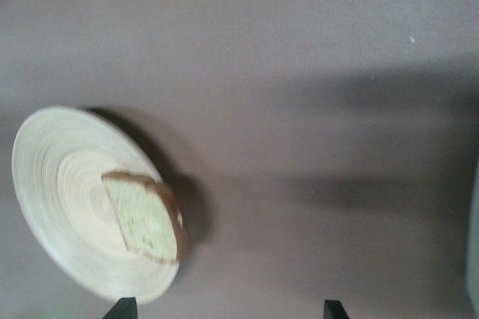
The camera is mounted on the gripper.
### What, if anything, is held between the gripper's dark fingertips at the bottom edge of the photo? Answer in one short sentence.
The gripper is not holding anything.

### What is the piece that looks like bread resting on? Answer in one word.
Plate

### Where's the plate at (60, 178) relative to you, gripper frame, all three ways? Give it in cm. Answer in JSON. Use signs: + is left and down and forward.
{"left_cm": 28.1, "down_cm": -4.3, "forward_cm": 32.4}

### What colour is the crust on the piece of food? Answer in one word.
Brown

